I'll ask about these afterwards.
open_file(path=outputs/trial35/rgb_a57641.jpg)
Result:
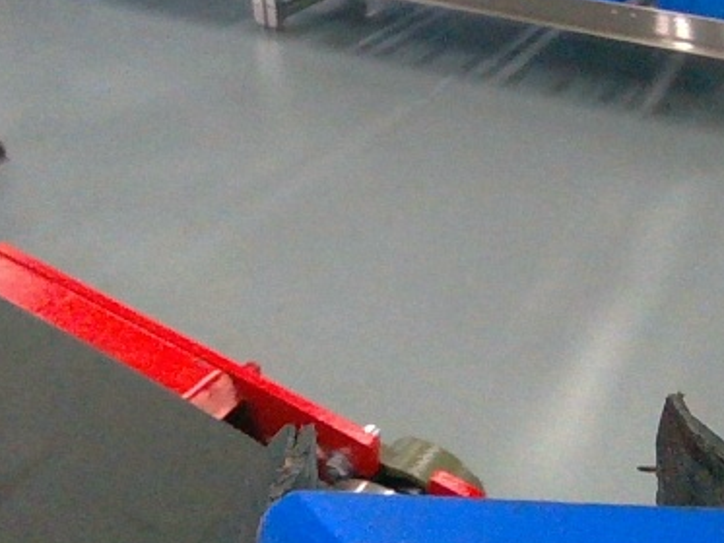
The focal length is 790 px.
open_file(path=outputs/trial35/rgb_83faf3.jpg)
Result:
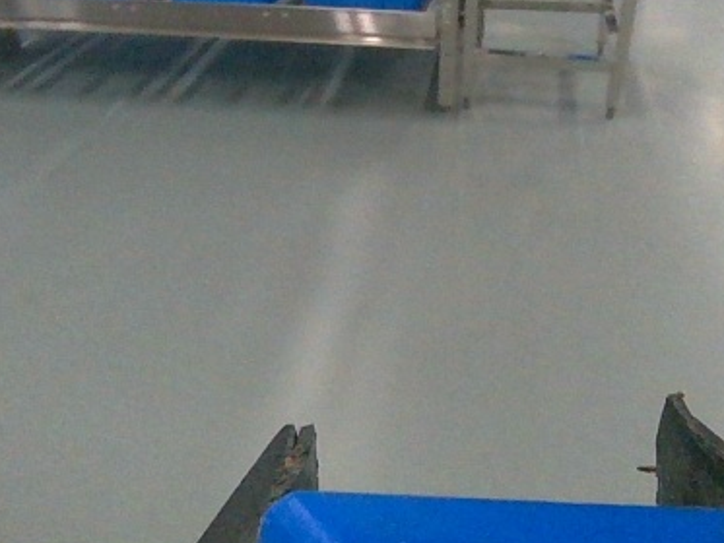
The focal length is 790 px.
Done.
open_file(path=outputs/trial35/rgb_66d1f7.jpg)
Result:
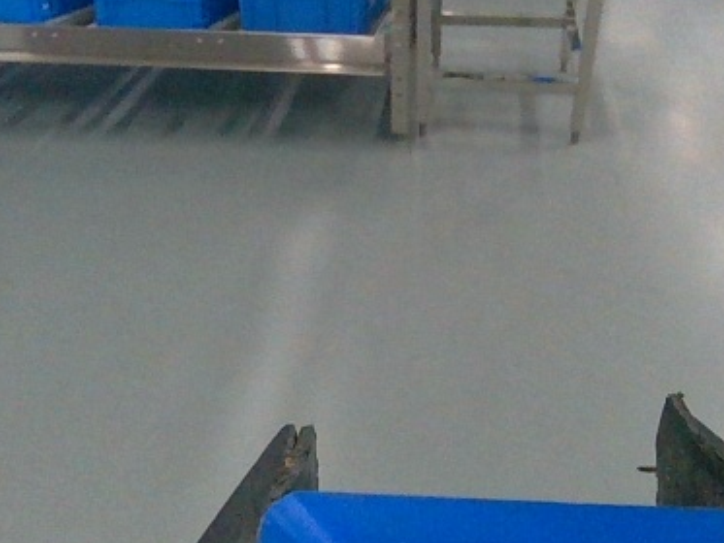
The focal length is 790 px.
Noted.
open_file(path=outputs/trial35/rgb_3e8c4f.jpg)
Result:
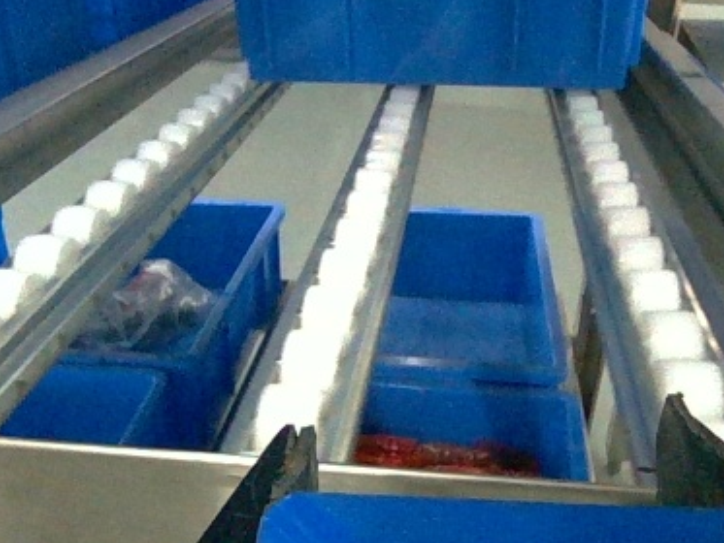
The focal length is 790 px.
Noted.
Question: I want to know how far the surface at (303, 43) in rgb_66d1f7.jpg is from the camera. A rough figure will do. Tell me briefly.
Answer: About 2.09 m.

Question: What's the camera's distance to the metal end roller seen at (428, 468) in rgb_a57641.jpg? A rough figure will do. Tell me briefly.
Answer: Estimated at 0.40 m.

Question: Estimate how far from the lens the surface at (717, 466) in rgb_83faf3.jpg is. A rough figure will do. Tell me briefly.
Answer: Maybe 0.07 m.

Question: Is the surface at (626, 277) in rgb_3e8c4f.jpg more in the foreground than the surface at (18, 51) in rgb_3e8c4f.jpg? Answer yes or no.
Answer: yes

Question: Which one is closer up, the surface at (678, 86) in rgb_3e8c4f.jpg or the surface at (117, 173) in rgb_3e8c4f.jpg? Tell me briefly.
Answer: The surface at (117, 173) in rgb_3e8c4f.jpg sits closer.

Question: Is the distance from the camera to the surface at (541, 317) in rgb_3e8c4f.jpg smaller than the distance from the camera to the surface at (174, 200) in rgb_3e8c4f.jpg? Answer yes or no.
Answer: no

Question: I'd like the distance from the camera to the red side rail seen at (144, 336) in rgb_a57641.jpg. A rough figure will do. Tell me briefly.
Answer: That's 0.48 m.

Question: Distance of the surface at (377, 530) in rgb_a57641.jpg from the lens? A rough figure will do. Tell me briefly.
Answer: It's 0.06 m away.

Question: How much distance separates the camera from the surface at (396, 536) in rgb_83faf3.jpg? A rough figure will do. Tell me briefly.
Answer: Around 0.06 m.

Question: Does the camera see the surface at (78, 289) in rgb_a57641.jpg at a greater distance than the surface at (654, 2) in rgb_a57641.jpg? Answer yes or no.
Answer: no

